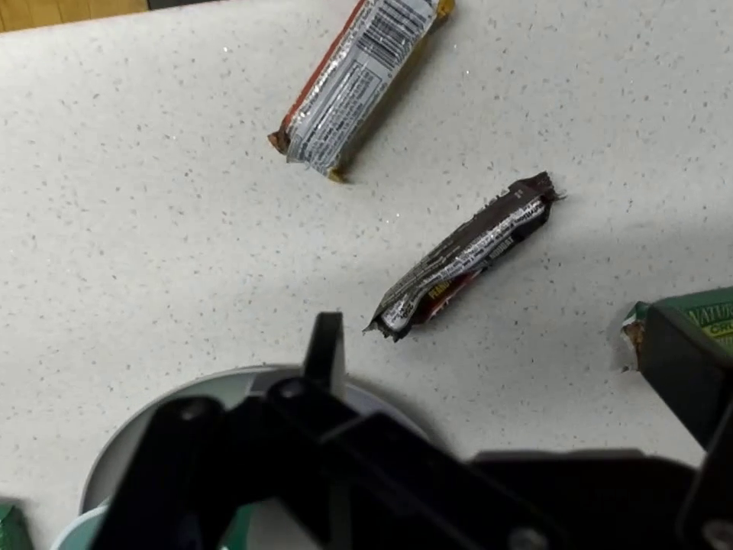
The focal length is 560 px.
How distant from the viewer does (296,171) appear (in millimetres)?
335

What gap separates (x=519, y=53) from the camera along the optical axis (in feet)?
1.03

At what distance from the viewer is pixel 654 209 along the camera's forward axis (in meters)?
0.33

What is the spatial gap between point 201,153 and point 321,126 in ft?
0.26

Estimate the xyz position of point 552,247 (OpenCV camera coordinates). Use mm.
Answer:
(115, -17, 341)

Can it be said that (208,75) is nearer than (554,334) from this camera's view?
Yes

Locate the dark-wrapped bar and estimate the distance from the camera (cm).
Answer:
[464,257], 31.8 cm

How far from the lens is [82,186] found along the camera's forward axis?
341 millimetres

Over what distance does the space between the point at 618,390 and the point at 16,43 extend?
42.0 cm

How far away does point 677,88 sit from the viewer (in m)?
0.31

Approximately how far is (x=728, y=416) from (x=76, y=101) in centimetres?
35.0

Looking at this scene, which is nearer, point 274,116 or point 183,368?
point 274,116

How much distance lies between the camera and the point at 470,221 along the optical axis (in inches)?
12.87

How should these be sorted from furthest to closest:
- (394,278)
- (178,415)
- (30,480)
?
(30,480) → (394,278) → (178,415)

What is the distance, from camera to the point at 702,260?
1.112 ft

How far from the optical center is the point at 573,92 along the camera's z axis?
31.7 cm

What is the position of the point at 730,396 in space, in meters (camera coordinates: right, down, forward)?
(0.079, 0.026, 0.119)

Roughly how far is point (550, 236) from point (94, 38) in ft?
0.94
